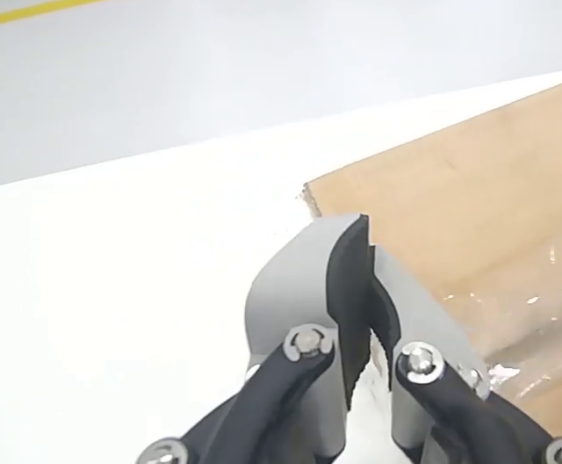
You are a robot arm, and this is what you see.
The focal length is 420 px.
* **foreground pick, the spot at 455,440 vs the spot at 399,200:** spot at 455,440
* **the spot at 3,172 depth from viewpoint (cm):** 146.4
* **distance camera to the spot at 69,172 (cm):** 49.6
